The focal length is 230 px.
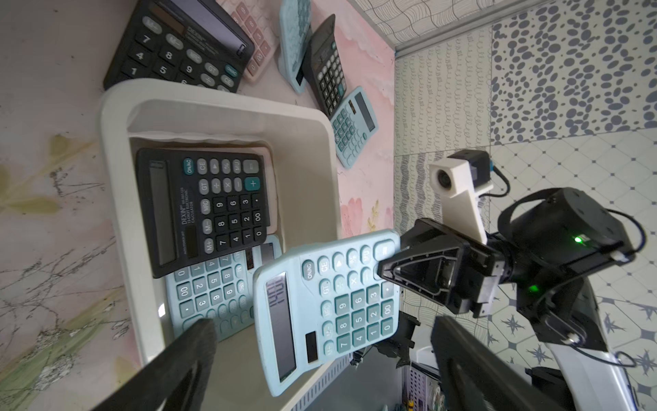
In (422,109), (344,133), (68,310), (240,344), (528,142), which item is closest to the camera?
(68,310)

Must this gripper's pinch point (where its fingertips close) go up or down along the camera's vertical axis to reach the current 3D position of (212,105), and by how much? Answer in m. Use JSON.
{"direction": "up", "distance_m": 0.117}

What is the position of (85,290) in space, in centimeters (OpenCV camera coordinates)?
(-23.4, 8.3, 22.6)

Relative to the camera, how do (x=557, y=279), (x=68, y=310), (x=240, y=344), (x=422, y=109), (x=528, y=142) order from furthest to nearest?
(x=422, y=109) > (x=528, y=142) > (x=240, y=344) > (x=557, y=279) > (x=68, y=310)

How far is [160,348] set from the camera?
14.9 cm

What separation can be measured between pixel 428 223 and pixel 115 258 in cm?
34.1

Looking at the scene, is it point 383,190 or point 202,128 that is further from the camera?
point 383,190

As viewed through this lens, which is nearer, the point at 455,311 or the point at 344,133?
the point at 455,311

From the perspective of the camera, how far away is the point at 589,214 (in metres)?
0.215

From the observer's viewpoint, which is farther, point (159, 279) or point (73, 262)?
point (159, 279)

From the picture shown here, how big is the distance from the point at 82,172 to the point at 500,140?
0.858 metres

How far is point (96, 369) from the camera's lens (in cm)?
23.2

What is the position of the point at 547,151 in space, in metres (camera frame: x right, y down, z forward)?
(0.571, -0.116, 0.587)

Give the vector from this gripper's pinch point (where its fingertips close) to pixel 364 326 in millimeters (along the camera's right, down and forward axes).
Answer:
(40, 68, 136)

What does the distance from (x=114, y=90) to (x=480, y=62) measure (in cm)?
85.7

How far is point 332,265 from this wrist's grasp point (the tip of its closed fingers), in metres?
0.111

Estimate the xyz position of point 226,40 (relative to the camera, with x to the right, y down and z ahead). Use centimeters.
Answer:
(-12.5, -19.1, 29.5)

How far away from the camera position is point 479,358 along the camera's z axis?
7.2 cm

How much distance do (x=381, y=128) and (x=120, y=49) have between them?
0.608m

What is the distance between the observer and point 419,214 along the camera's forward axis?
802 mm

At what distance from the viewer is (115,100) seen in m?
0.131

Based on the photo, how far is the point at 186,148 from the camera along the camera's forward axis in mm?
257

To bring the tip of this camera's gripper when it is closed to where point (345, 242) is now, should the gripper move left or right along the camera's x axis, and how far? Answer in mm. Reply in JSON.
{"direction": "right", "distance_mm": 19}

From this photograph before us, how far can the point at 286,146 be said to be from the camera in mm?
323

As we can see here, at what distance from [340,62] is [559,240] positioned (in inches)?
18.09

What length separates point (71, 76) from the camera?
21.6 centimetres

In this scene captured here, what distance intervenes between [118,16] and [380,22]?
666mm
